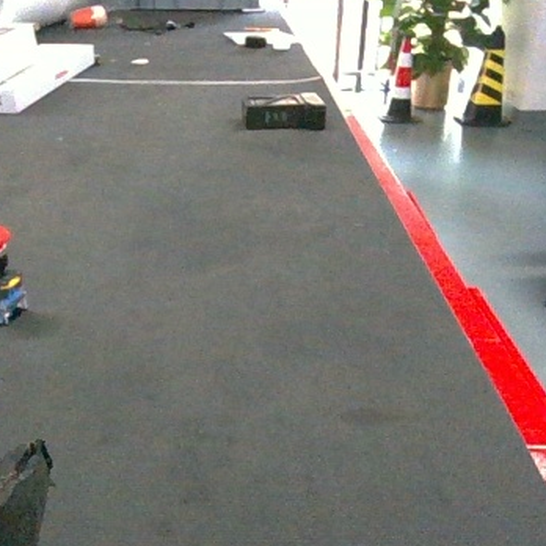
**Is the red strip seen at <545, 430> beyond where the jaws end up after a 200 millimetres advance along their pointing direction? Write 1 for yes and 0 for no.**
1

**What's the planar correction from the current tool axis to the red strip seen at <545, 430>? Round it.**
Right: 8 inches and down: 9 inches.

